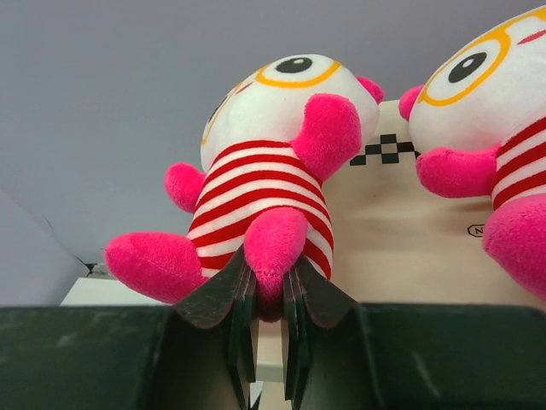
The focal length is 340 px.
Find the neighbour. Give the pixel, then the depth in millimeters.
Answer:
[486,102], 173 millimeters

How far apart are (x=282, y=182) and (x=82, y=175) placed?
616 mm

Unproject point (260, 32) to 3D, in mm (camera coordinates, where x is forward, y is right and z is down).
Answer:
(381, -12, -195)

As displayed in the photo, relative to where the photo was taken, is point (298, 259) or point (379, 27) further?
point (379, 27)

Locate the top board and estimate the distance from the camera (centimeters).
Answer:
(401,222), 21.1 centimeters

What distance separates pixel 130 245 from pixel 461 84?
0.635ft

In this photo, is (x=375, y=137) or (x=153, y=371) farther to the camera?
(x=375, y=137)

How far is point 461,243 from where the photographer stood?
190mm

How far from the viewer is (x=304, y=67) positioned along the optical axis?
7.80 inches

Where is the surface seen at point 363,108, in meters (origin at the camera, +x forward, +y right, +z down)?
(0.190, 0.053, -0.054)

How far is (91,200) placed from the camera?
70.0cm

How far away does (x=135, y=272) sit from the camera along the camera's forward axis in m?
0.142

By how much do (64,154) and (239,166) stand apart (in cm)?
57.8

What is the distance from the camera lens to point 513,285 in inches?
6.45

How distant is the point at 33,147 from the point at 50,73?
0.195 meters

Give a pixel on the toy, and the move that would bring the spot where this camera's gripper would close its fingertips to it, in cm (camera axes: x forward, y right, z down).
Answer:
[264, 162], offset (1.8, 0.0, -3.9)

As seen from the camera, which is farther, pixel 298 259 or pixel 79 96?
pixel 79 96

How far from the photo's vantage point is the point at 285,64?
205mm

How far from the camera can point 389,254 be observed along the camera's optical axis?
0.196m

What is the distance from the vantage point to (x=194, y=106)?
47.3 cm
